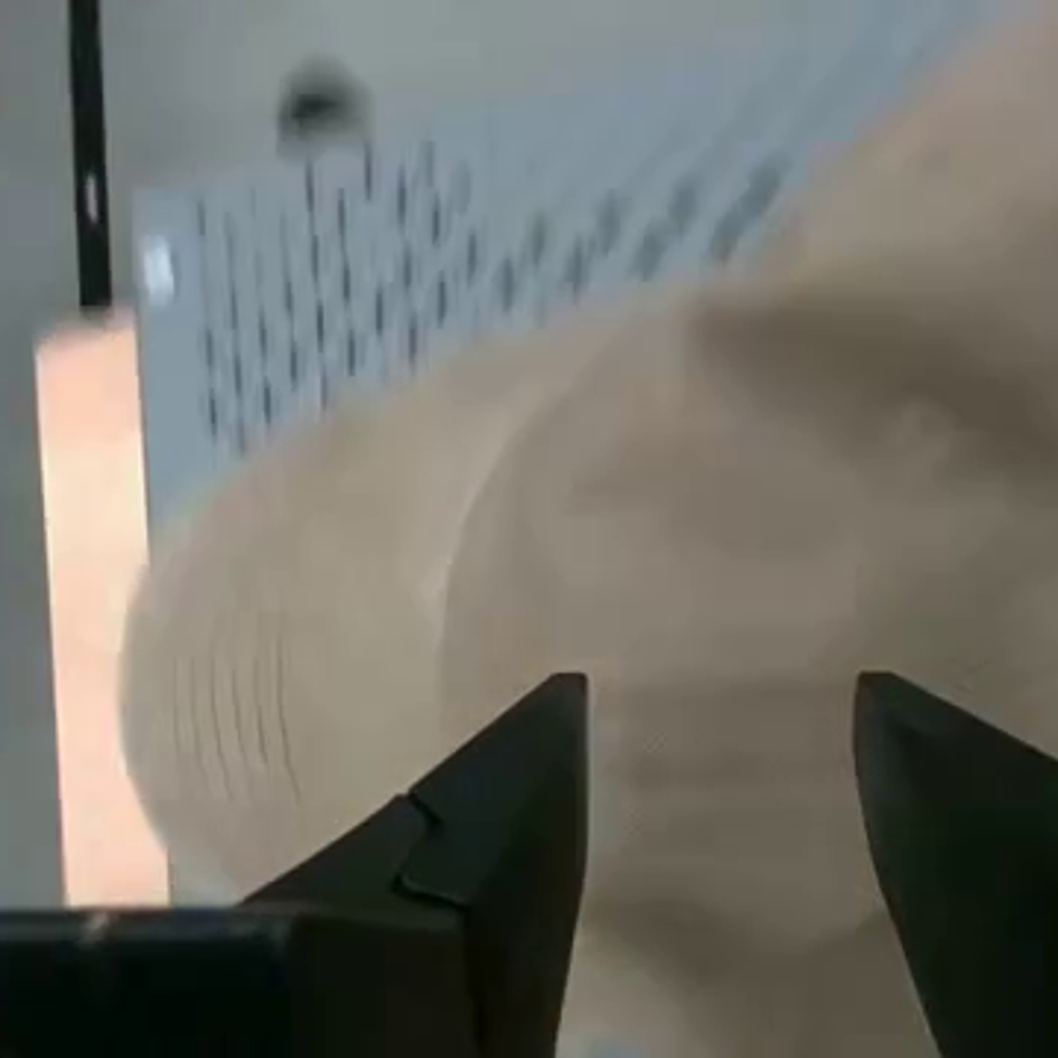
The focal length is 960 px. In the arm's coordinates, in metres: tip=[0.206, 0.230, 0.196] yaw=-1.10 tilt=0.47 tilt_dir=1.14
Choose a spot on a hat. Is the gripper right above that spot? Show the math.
Hat: pixel (856, 471)
Where the gripper would land: (792, 648)
Error right in the image ≈ 0.012 m
Error up in the image ≈ 0.032 m
Image right, in the arm's axes = (cos(yaw), sin(yaw)) = (cos(-1.10), sin(-1.10)) = (0.454, -0.891)
Image up, in the arm's axes = (-sin(yaw), cos(yaw)) = (0.891, 0.454)
Move = error right × image right + error up × image up = 0.012 × (0.454, -0.891) + 0.032 × (0.891, 0.454) = (0.034, 0.004) m
Target = tip + move = (0.206, 0.230) + (0.034, 0.004) = (0.240, 0.234) m
Distance to move = √(0.034² + 0.004²) = 0.034 m
Lined up (within 0.02 m)? 0.034 ≥ 0.02, so no
